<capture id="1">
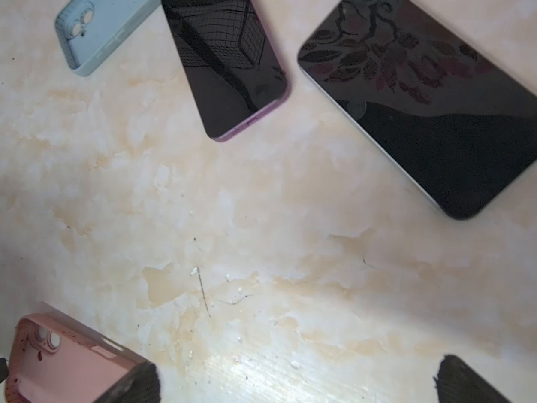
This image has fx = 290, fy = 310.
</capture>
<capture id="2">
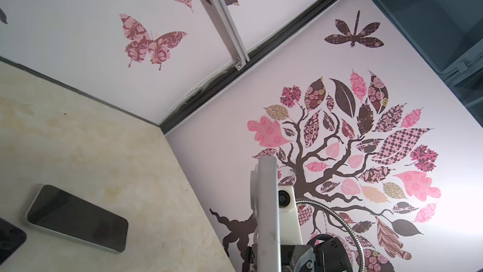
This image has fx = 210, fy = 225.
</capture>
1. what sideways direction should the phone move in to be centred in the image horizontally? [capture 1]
left
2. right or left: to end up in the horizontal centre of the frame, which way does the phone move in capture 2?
right
